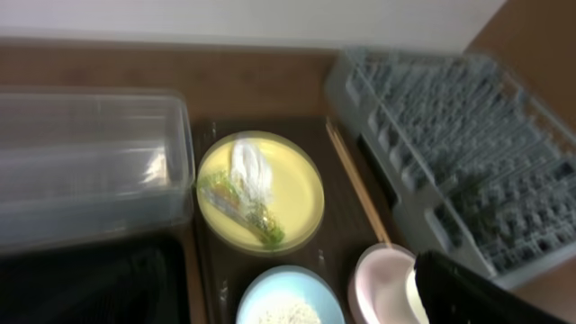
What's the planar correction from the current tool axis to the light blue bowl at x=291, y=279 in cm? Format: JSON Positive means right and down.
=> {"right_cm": 0.1, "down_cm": 19.8}
